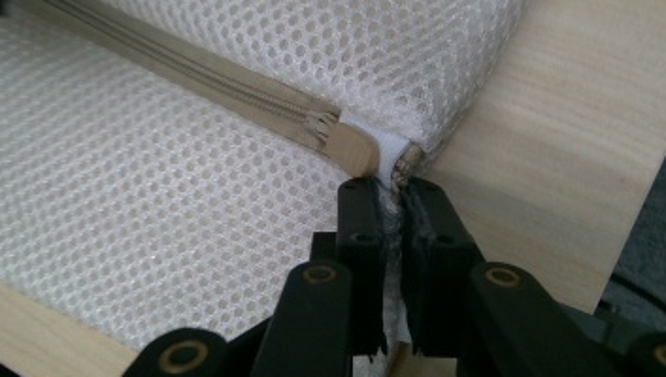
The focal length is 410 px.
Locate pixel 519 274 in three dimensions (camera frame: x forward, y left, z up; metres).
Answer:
(0.066, -0.030, -0.014)

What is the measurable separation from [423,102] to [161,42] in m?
0.088

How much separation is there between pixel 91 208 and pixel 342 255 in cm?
10.6

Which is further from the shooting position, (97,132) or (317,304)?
(97,132)

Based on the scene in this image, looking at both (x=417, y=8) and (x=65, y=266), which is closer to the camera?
(x=417, y=8)

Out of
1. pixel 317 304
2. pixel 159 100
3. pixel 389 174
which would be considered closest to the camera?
pixel 317 304

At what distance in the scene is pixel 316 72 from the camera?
0.114 metres

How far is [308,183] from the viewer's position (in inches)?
3.94

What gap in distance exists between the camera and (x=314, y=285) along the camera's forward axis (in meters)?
0.065

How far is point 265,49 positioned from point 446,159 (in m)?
0.058

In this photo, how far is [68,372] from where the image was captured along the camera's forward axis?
139 mm

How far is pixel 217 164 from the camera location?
0.108 metres

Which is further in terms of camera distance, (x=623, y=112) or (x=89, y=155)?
(x=89, y=155)

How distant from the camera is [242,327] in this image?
0.354 feet

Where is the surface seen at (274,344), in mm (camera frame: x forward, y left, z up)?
(54, 7, -20)

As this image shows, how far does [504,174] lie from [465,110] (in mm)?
22

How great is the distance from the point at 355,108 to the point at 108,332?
10.8cm

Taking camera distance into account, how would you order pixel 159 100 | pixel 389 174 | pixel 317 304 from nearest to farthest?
pixel 317 304, pixel 389 174, pixel 159 100

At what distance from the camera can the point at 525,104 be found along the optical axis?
0.112m

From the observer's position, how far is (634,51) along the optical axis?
0.346ft

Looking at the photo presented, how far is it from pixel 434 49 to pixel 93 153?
0.116 metres

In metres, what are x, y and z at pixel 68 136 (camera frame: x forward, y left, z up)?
(0.143, 0.091, 0.018)

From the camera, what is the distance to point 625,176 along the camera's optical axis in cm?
10.5
